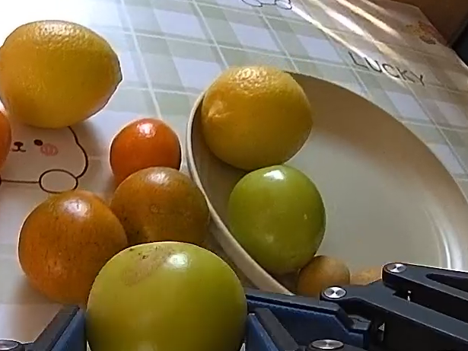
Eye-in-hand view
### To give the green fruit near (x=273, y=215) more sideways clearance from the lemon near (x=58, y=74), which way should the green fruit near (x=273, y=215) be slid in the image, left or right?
right

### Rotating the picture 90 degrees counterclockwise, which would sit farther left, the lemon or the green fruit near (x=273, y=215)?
the lemon

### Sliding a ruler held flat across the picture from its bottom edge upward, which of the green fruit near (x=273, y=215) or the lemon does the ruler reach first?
the green fruit

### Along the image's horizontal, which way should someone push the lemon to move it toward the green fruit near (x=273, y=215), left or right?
right

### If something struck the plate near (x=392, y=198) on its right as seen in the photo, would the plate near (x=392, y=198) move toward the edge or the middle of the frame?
the middle

